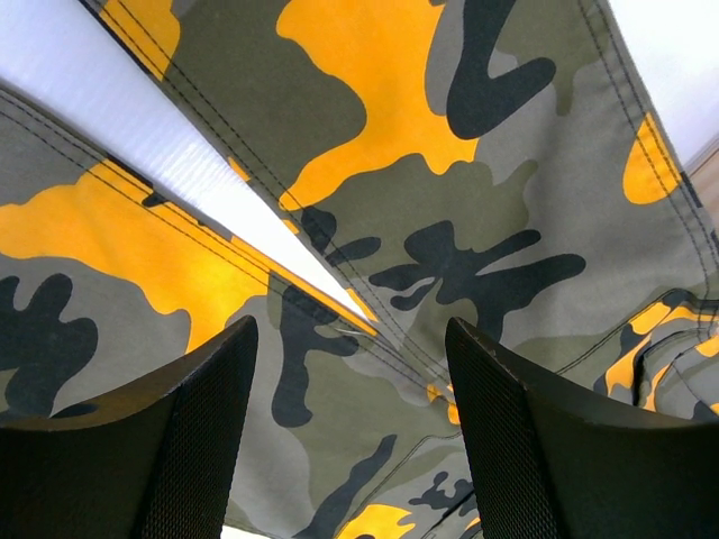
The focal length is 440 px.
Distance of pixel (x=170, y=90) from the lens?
about 173 mm
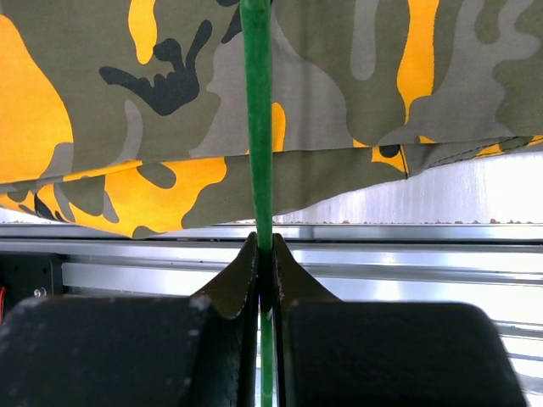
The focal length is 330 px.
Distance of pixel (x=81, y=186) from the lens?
about 252 mm
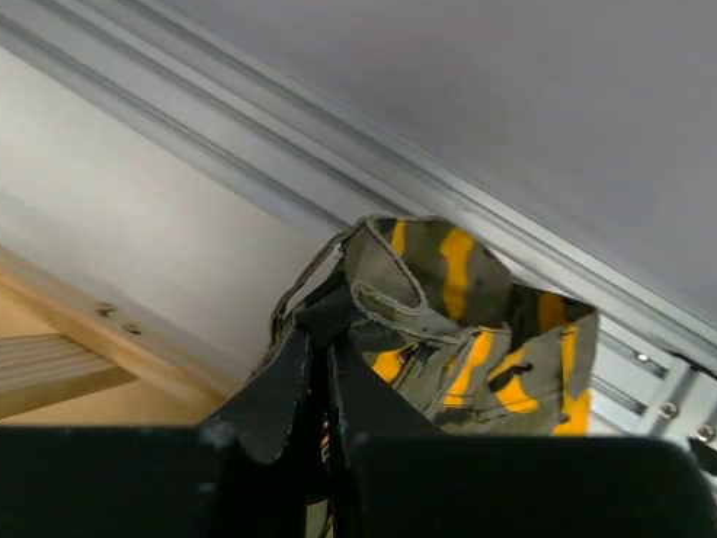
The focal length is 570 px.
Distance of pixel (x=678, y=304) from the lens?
about 431 mm
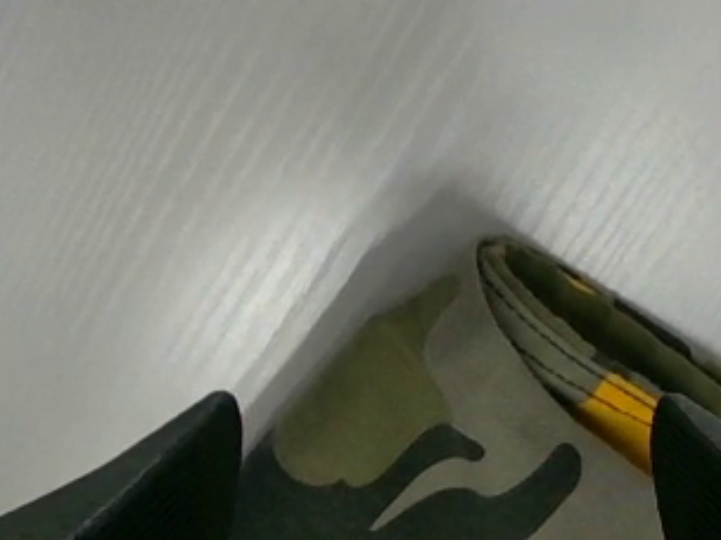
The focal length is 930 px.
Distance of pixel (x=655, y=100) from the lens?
about 214 mm
